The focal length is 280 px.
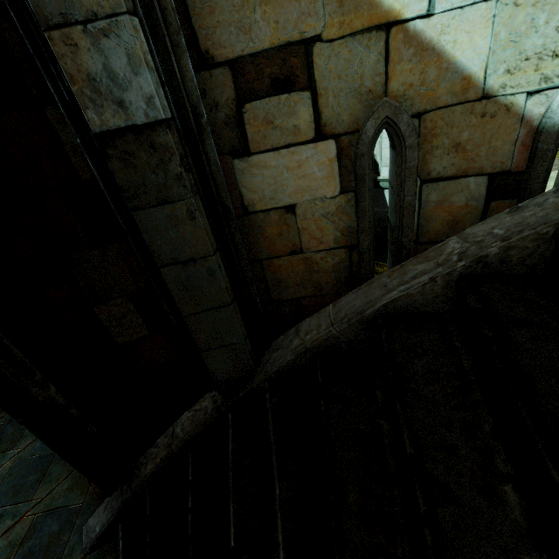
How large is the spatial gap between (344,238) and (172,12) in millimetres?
1525

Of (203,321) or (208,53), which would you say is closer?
(208,53)

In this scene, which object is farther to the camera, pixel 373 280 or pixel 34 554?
pixel 34 554

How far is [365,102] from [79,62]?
1.39m

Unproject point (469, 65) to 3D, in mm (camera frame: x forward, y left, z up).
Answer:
(1423, -967, 1087)

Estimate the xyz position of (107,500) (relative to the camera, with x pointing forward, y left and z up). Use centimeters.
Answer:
(270, 166, -213)

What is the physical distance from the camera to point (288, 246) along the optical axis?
2.09 meters

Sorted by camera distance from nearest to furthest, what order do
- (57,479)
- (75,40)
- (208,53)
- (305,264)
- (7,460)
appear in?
(75,40)
(208,53)
(305,264)
(57,479)
(7,460)

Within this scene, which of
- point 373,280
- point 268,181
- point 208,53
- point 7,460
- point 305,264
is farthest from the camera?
point 7,460

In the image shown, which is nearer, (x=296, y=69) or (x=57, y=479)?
(x=296, y=69)

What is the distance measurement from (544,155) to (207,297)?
207 centimetres

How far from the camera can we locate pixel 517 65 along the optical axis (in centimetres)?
138

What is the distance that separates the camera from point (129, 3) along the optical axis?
1110mm

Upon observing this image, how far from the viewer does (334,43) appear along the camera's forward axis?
1456mm

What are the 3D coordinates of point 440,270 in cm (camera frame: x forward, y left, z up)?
(160, -92, 5)

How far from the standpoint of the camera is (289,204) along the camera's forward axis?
1.92m

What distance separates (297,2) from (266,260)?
146cm

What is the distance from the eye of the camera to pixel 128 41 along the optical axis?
1.13 m

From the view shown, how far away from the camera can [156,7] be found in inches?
46.8

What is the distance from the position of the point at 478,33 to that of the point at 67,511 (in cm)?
500

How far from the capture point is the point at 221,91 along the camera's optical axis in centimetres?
158

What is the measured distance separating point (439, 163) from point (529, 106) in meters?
0.45

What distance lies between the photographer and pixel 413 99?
154 cm
